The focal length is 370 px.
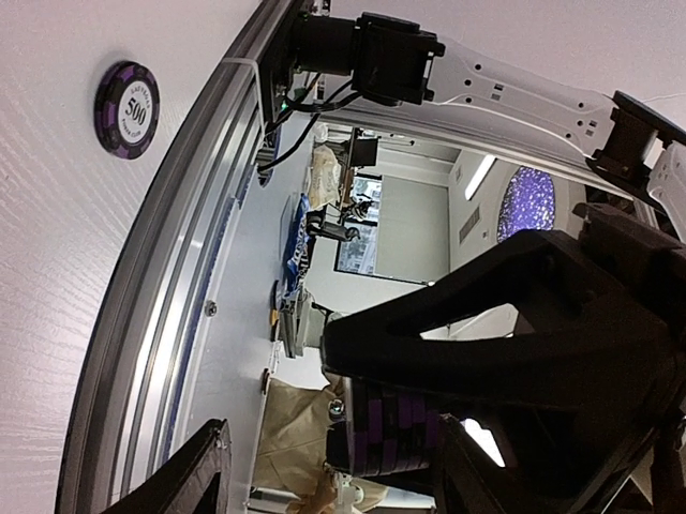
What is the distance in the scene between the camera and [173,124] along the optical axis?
17.5 centimetres

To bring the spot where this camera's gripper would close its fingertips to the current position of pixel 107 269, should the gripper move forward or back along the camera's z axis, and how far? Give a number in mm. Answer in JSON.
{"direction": "forward", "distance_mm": 44}

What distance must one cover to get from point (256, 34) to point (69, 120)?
215 mm

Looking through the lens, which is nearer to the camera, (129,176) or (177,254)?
(129,176)

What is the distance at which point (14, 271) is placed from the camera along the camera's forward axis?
0.08 meters

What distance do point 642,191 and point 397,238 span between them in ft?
10.38

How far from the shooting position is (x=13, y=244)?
80 mm

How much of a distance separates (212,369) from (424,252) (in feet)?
10.80

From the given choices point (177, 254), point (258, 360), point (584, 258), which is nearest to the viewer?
point (584, 258)

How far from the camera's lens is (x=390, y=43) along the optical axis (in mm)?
296

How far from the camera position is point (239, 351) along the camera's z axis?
1.259 feet

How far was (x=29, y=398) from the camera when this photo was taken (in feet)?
0.29

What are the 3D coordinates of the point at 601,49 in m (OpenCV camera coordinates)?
(0.430, -0.321, 0.411)

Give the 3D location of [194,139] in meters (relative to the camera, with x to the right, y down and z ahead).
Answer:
(-0.084, -0.068, 0.205)

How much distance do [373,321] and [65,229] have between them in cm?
10.9

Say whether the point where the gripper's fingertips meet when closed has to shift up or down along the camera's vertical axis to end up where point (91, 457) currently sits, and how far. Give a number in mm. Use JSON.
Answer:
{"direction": "down", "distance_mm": 40}

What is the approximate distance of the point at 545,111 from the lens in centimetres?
30.0

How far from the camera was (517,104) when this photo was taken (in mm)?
305

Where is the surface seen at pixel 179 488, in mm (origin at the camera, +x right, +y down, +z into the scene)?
(-32, 50, 61)

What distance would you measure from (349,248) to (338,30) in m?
3.14

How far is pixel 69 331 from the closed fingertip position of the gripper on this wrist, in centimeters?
10.5

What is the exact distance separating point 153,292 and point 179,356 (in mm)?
54

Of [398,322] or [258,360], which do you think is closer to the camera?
[398,322]

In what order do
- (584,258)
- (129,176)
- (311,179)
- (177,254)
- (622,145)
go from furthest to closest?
(311,179) → (622,145) → (177,254) → (129,176) → (584,258)

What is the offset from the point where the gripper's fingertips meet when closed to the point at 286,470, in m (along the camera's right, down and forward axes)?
(-0.106, 0.455, 0.641)

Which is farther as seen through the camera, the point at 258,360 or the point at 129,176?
the point at 258,360

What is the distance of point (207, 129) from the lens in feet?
0.70
